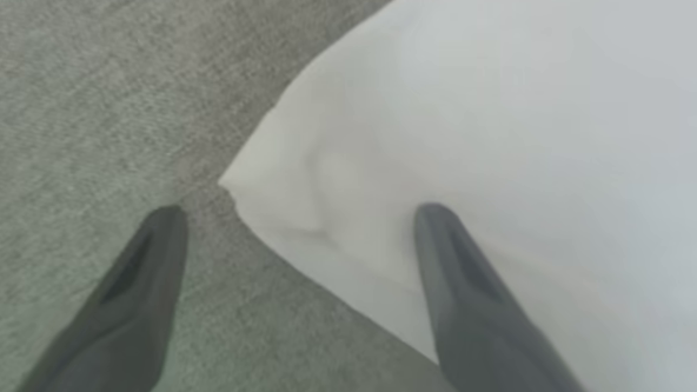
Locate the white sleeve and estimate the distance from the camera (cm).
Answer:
[631,190], 10.6 cm

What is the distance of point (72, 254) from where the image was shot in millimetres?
112

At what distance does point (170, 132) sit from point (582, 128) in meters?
0.079

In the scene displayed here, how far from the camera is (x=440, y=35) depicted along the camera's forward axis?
0.109m

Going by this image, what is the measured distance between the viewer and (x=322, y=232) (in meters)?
0.109

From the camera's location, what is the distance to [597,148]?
10.7cm

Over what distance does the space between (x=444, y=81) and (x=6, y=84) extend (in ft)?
0.296

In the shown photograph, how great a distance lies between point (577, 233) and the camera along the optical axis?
4.21 inches

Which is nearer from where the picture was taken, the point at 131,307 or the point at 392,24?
the point at 131,307

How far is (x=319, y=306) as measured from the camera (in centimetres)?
10.9

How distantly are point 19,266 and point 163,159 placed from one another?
3.7 cm

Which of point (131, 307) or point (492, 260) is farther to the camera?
point (492, 260)

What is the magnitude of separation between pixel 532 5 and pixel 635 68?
0.022 m

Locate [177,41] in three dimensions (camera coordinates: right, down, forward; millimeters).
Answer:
(-35, -31, 114)

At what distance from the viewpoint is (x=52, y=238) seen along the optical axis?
0.113m

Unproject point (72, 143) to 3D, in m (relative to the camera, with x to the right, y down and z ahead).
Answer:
(-0.056, -0.011, 0.114)

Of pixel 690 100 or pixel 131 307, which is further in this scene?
pixel 690 100

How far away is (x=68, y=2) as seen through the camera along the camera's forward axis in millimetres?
116
